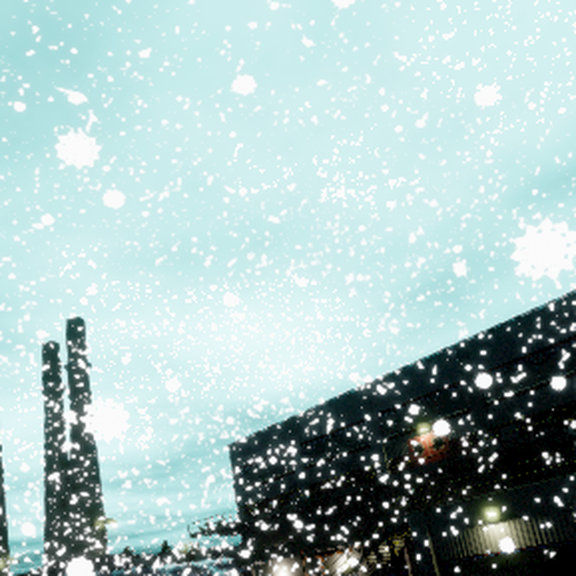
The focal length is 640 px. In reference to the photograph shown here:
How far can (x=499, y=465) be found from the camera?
1403 inches

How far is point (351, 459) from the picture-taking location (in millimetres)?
44110

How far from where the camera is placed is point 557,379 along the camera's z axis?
7.18 m

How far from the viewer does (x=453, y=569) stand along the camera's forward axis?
27994 millimetres

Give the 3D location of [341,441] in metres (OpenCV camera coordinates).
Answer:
(3.85, 11.56, 45.33)

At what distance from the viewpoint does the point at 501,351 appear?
3740cm

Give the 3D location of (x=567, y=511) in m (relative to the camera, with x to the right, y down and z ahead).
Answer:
(11.16, 9.16, 24.84)

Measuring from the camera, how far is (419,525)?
29435 millimetres

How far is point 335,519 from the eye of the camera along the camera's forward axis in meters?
44.1

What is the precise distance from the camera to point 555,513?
25.2 meters

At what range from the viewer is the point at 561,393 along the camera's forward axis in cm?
3422
